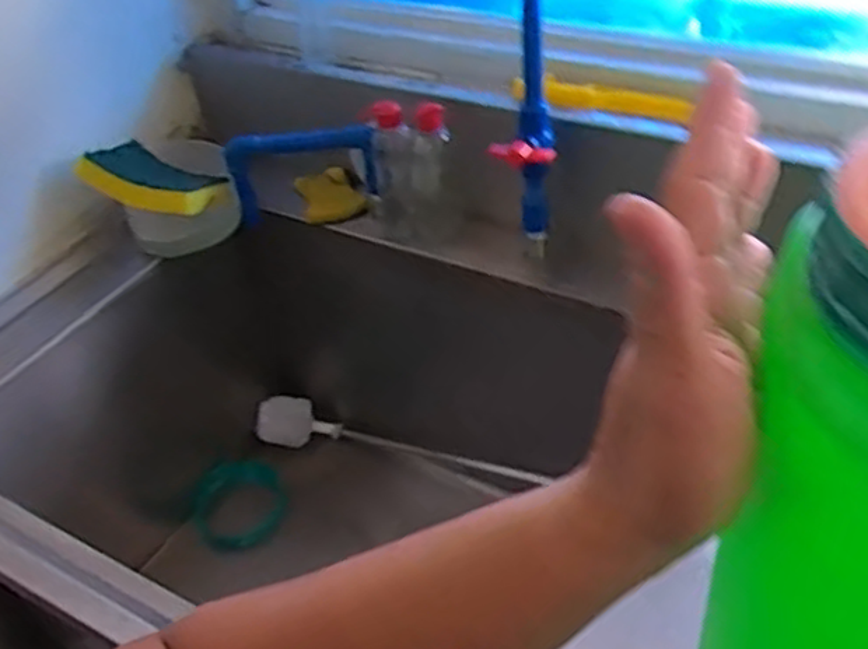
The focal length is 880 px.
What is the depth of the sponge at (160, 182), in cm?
99.3
